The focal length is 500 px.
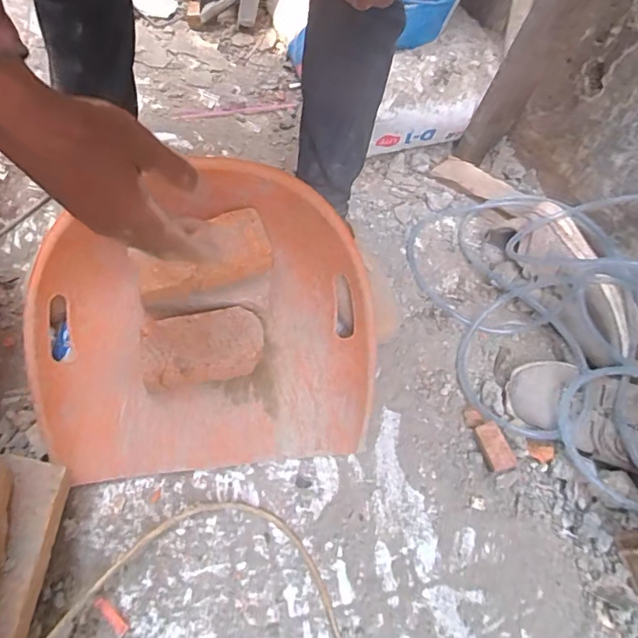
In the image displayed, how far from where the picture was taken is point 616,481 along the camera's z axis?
705 mm

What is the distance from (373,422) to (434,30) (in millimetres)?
725

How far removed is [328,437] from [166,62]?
0.799m

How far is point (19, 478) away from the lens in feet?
1.647

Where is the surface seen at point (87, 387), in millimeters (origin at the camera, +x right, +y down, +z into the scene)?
(-303, 86, 633)

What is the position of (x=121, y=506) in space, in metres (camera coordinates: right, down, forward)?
(-0.239, 0.219, 0.604)

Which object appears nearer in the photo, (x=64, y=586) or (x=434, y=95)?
(x=64, y=586)

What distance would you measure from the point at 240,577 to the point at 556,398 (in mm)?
474

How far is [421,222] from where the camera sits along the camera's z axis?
2.935ft

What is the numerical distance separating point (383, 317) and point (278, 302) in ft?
0.526

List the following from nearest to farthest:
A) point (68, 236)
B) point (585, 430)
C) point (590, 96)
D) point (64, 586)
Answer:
point (64, 586), point (68, 236), point (585, 430), point (590, 96)

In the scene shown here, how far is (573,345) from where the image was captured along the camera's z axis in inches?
31.12

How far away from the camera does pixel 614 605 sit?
2.183 ft

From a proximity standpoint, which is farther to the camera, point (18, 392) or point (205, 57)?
point (205, 57)

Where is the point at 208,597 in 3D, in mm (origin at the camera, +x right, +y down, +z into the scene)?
(-128, 303, 585)

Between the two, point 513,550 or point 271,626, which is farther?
point 513,550

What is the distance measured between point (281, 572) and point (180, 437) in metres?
0.193

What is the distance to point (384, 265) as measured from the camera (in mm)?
824

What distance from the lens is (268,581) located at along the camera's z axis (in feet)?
1.973

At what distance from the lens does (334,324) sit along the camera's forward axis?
2.394 feet

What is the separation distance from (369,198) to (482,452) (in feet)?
1.481

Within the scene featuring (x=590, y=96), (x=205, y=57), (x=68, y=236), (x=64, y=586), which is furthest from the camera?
(x=205, y=57)

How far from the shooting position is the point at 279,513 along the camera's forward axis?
25.00 inches
